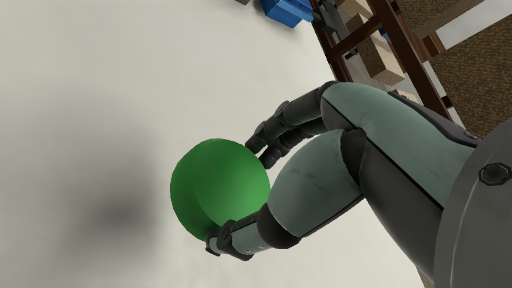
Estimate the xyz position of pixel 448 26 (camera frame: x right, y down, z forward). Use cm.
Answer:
(249.3, -152.2, 327.2)

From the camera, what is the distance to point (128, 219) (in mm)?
194

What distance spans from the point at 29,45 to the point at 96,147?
0.310 ft

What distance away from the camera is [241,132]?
1.024ft

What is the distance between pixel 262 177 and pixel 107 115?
147 millimetres

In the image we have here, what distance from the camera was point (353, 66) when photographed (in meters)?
3.239

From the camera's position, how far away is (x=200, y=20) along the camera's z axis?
346mm

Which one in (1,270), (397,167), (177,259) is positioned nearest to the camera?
(397,167)

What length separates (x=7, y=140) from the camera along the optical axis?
0.547 feet

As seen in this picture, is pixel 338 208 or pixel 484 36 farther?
pixel 484 36

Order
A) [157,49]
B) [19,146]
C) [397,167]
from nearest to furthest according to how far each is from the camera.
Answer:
[397,167]
[19,146]
[157,49]

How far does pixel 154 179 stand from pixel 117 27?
16.1cm

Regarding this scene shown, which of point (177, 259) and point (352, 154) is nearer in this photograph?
point (352, 154)

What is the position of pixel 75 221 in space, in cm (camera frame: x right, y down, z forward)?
(-12.4, 5.3, 17.3)

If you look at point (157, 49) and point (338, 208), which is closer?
point (338, 208)

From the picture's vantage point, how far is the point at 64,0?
9.07 inches

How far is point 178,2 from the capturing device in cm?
33.1

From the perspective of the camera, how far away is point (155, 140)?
0.769 feet

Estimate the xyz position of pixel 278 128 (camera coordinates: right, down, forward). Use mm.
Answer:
(14, -10, 155)

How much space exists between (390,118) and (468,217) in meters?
0.037

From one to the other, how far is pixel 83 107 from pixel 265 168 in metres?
0.157

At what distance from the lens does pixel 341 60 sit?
230.1cm

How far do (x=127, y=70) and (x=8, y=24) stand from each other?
0.085 meters
